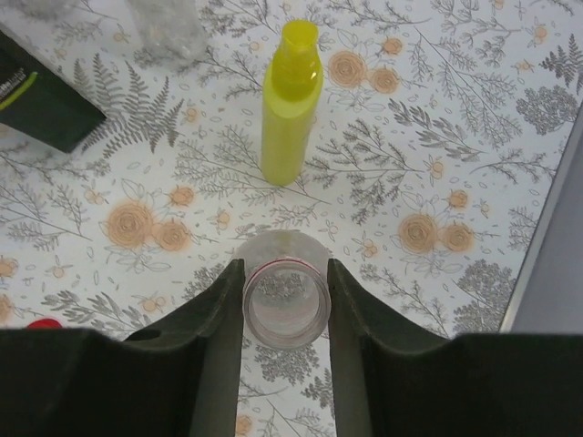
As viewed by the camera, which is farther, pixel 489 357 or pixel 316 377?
pixel 316 377

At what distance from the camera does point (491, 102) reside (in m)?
0.374

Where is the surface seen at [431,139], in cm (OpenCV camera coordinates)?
(14.3, -8.5, 36.6)

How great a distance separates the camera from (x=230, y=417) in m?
0.099

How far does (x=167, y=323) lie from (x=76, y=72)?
36.4cm

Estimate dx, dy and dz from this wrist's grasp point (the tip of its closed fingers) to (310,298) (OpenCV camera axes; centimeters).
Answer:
(0.9, 1.2, -0.3)

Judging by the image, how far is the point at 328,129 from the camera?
36.0 cm

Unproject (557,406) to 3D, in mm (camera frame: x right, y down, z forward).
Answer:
(23, 16, 30)

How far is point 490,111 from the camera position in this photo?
373mm

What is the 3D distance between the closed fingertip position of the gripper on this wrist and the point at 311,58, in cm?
9.3

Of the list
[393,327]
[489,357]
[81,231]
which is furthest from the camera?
[81,231]

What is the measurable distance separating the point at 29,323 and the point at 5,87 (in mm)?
209

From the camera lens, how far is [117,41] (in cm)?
35.3

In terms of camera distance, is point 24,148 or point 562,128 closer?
point 24,148

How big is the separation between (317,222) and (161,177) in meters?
0.157

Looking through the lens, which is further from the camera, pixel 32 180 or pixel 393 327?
pixel 32 180

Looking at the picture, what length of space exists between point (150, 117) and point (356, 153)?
0.206 metres

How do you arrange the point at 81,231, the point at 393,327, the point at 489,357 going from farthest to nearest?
the point at 81,231 → the point at 393,327 → the point at 489,357

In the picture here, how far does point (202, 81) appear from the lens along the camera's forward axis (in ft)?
1.165

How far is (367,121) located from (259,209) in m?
0.142

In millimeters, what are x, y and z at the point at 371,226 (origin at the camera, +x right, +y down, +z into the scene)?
(78, 4, 353)

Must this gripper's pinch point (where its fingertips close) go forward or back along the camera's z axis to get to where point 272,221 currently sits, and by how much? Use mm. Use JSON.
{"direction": "forward", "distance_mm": 198}

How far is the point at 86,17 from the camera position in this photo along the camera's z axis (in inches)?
13.90

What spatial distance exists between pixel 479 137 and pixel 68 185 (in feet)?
1.352

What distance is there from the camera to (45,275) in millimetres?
329

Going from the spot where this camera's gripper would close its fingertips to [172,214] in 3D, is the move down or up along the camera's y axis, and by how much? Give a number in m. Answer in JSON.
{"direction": "up", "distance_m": 0.027}

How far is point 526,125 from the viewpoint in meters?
0.375
